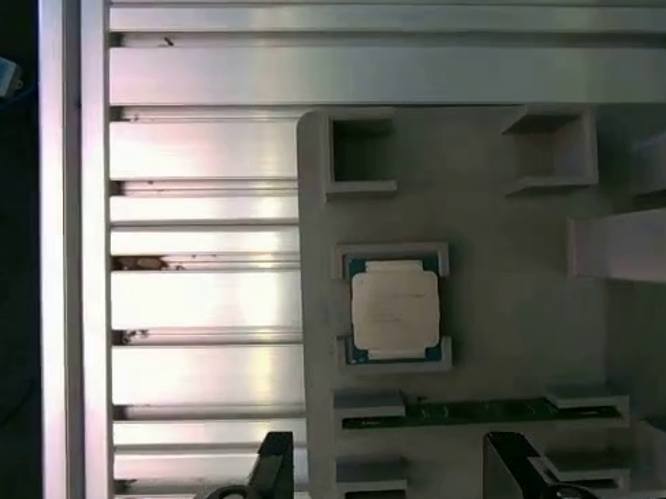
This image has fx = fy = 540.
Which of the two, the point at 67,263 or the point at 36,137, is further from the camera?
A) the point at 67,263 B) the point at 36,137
B
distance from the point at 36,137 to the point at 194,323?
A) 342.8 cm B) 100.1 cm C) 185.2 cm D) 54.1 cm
B
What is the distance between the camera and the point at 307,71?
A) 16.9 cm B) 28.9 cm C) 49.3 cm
B
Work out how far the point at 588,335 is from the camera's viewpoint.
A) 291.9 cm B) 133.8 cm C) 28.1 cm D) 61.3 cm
C
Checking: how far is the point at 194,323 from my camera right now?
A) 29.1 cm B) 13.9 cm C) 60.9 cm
A
